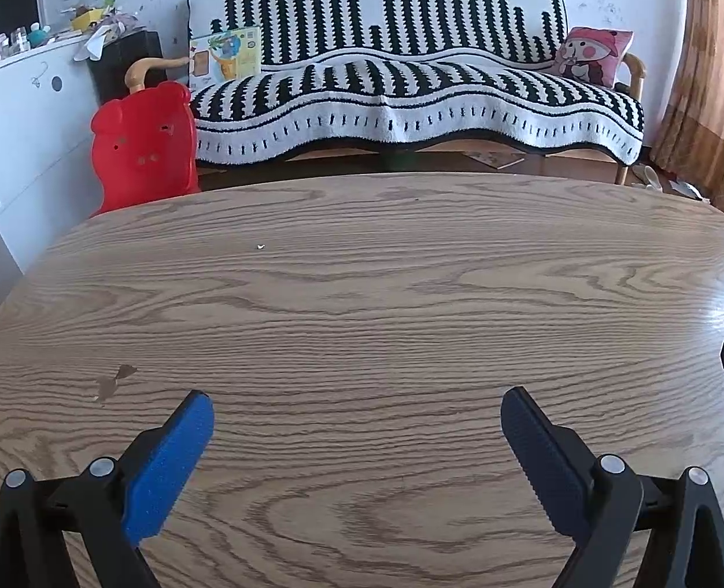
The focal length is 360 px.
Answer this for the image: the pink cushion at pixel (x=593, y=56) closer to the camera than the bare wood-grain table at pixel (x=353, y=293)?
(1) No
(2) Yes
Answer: 1
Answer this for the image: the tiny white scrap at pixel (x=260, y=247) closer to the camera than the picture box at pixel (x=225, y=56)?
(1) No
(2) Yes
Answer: 2
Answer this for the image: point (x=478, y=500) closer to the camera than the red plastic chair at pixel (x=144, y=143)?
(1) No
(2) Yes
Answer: 2
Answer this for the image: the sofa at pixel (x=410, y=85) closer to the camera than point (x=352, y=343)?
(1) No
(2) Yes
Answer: 1
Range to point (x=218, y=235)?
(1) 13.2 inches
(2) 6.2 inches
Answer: 1
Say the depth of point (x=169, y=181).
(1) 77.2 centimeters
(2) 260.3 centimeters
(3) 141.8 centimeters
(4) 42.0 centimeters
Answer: 1
